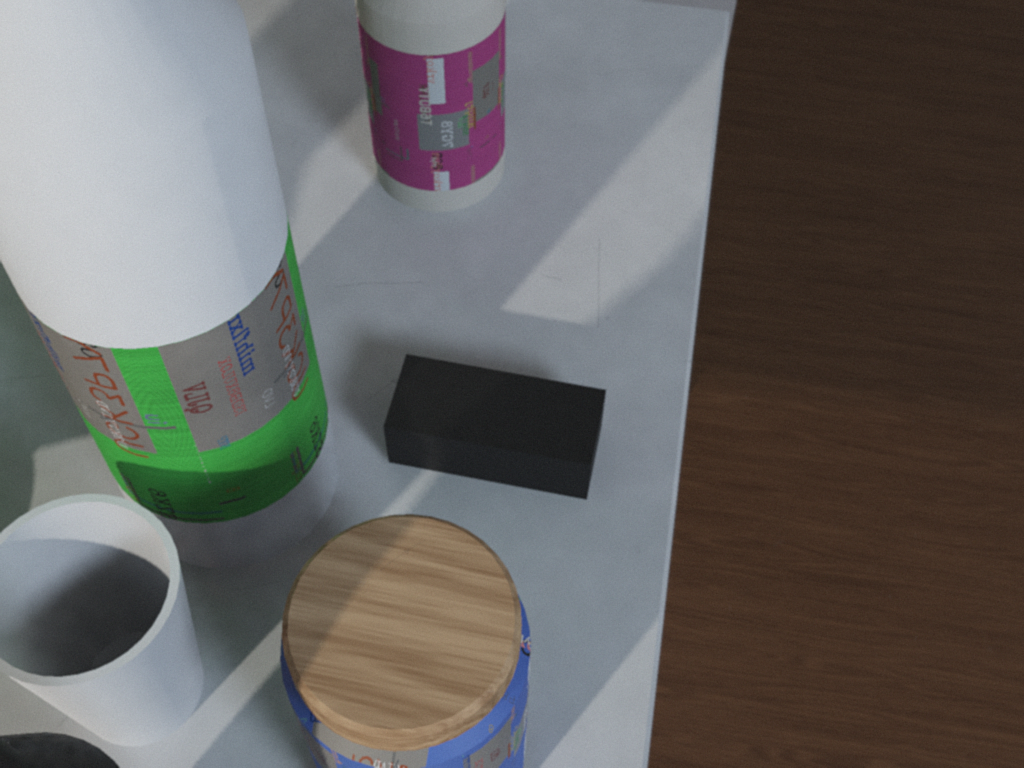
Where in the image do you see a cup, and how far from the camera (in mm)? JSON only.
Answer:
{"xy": [96, 612], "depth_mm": 471}

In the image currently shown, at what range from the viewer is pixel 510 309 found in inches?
22.98

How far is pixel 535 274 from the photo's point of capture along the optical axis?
0.595m

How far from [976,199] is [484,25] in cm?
120.4

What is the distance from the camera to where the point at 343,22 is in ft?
2.265

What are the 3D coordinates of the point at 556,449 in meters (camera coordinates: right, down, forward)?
(0.018, 0.026, 0.508)

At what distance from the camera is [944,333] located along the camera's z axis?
1463mm

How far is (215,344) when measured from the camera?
1.285 ft

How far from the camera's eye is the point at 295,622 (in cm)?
36.6

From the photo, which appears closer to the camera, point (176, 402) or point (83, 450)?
point (176, 402)

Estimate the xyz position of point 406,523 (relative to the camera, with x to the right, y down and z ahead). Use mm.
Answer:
(-32, 43, 384)

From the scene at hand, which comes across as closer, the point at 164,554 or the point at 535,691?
the point at 164,554

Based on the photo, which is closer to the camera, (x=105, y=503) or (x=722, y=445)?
(x=105, y=503)

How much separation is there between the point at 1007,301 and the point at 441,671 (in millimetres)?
1296

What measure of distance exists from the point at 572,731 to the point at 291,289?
197 mm

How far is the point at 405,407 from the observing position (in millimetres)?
519

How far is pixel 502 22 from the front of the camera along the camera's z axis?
21.55 inches

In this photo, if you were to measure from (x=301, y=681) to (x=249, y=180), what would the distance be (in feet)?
0.470
